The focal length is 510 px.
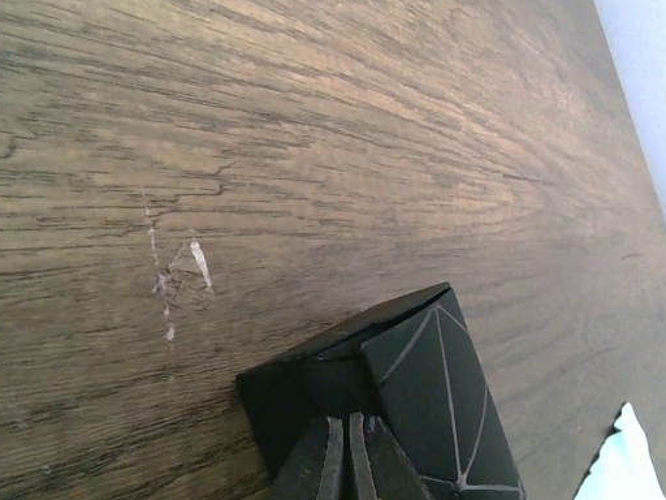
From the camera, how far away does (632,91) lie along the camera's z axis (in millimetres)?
625

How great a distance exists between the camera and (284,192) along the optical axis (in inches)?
5.58

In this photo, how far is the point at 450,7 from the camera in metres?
0.27

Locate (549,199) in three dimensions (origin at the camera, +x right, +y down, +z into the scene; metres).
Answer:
(0.129, -0.030, 0.301)

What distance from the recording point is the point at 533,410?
21.3 cm

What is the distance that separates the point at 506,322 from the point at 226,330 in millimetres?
142

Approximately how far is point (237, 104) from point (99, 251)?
58 mm

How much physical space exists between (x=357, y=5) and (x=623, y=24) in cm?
58.9

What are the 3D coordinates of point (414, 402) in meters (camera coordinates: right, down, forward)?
(0.017, 0.031, 0.102)

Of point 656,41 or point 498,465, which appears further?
point 656,41

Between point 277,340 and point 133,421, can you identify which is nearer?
point 133,421

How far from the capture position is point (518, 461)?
192 mm

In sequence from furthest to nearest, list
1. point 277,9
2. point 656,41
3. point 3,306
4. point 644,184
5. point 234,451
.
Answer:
point 656,41 > point 644,184 > point 277,9 > point 234,451 > point 3,306

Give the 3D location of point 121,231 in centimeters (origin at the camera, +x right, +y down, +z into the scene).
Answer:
(-4.3, -0.4, 10.4)

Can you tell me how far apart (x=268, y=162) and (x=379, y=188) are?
49 mm

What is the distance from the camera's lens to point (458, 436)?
110mm

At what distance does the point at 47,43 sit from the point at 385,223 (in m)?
0.11

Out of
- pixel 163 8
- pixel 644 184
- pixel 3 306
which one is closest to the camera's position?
pixel 3 306

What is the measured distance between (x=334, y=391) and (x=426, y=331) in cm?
2.7

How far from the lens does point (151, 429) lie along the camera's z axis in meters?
0.10

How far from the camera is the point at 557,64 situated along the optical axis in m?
0.40

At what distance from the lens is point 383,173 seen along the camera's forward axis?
179 mm

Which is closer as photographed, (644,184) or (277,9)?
(277,9)
